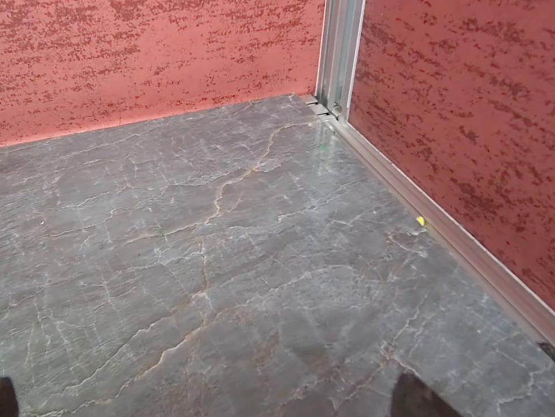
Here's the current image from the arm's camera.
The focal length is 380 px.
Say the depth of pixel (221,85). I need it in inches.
It's 18.5 inches away.

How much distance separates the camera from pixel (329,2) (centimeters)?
Close to 45.7 centimeters.

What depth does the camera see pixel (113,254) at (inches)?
It's roughly 10.8 inches from the lens.

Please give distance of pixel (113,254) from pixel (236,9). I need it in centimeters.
It's about 29.7 centimeters.

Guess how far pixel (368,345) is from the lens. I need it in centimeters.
24.0 centimeters, roughly.

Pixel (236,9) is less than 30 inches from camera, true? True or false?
True

